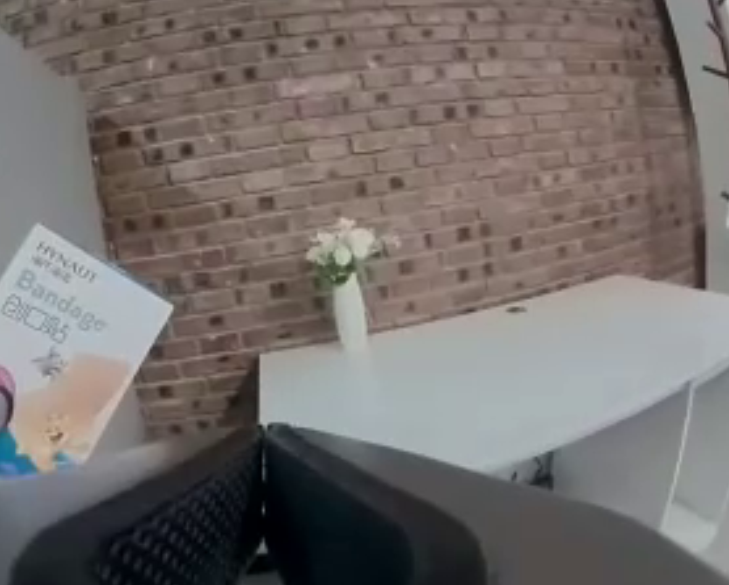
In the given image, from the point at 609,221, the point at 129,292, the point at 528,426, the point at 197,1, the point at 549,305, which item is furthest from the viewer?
the point at 609,221

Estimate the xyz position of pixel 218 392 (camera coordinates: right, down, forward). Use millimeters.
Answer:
(-384, 279, 1025)

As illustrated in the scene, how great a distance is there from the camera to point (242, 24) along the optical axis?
861mm

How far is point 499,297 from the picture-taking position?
1205 millimetres

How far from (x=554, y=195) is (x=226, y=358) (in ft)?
3.551

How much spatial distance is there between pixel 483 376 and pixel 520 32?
3.365ft

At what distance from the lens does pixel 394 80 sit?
1002mm

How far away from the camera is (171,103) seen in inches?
33.51

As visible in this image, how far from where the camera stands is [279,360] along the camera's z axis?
989mm

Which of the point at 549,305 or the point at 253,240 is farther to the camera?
the point at 549,305

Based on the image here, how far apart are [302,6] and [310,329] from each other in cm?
87.6

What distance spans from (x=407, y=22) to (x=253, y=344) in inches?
39.11

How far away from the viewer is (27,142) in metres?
0.461

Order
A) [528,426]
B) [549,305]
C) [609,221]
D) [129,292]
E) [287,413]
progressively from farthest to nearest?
1. [609,221]
2. [549,305]
3. [287,413]
4. [528,426]
5. [129,292]

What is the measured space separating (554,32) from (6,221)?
5.007 feet

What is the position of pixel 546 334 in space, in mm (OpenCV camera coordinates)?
(431, 103, 945)

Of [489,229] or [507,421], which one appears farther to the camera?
[489,229]

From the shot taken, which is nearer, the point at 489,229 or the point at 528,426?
the point at 528,426

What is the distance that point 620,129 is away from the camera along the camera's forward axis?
1249 millimetres

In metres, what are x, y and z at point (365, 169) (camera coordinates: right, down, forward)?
(0.010, -0.323, 1.024)

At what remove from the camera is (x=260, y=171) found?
3.116 feet

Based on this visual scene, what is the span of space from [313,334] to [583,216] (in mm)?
936

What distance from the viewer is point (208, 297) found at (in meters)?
0.972
